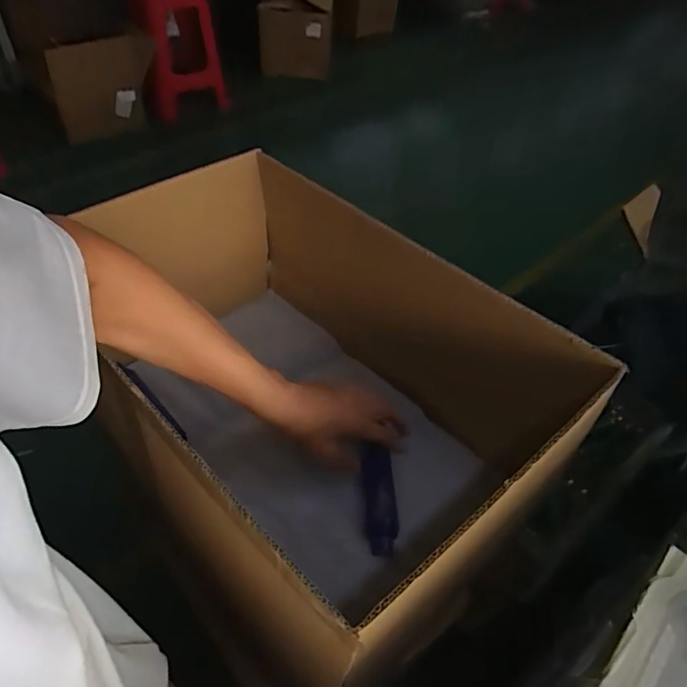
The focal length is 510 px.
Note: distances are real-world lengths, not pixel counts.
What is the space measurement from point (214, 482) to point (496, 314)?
1.120ft

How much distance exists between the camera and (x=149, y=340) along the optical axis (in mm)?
460

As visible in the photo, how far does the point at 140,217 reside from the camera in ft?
2.149

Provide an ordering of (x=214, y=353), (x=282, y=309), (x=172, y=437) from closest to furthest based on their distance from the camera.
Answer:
(x=172, y=437) < (x=214, y=353) < (x=282, y=309)

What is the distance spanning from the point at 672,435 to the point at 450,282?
55.6 cm

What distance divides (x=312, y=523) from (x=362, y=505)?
65mm

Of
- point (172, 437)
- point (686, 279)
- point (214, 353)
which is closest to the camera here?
point (172, 437)

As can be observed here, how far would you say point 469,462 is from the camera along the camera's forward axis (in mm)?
673

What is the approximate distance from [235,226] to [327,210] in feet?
0.448

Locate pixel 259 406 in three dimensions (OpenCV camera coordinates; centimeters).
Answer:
(-8.7, 6.8, 51.8)

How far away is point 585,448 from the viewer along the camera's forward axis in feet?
2.807

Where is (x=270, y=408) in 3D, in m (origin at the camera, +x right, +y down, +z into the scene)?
(-0.077, 0.070, 0.520)

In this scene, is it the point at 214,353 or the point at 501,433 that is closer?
the point at 214,353

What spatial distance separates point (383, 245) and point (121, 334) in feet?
1.045

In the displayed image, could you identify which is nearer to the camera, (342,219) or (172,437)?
(172,437)

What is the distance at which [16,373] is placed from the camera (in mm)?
275

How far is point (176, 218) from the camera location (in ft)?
2.253

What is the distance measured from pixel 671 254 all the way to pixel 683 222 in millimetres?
85

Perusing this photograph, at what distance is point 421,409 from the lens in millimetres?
721

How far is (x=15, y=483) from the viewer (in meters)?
0.236

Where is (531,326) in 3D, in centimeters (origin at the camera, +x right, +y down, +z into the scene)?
(18.3, -1.1, 52.4)

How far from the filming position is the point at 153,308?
0.449 meters

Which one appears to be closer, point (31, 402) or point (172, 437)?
point (31, 402)
